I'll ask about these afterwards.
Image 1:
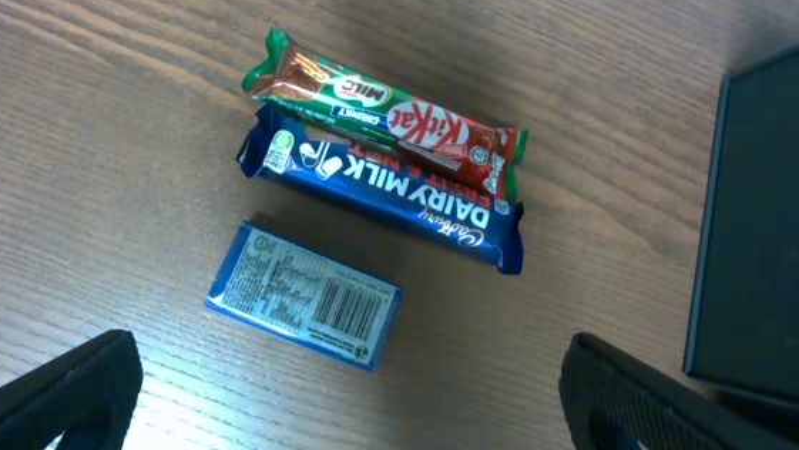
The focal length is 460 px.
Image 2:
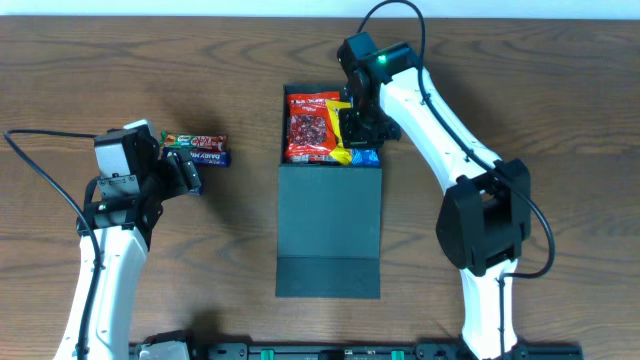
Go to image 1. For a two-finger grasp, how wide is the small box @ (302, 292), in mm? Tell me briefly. The small box @ (302, 292): about 37mm.
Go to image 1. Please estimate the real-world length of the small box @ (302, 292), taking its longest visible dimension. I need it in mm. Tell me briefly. Roughly 75mm.
